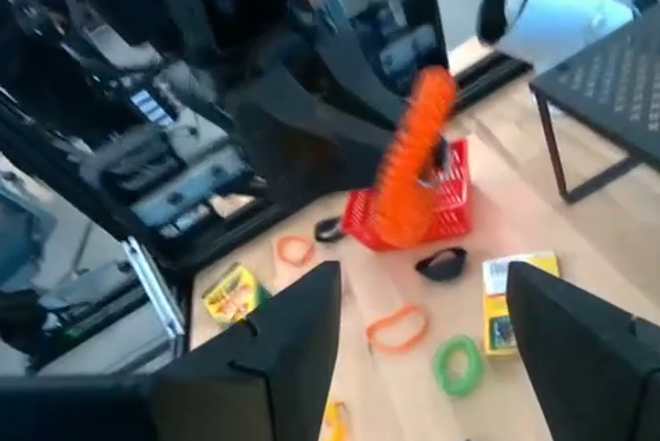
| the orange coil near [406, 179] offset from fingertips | left 5 millimetres, up 13 millimetres, forward 42 millimetres |
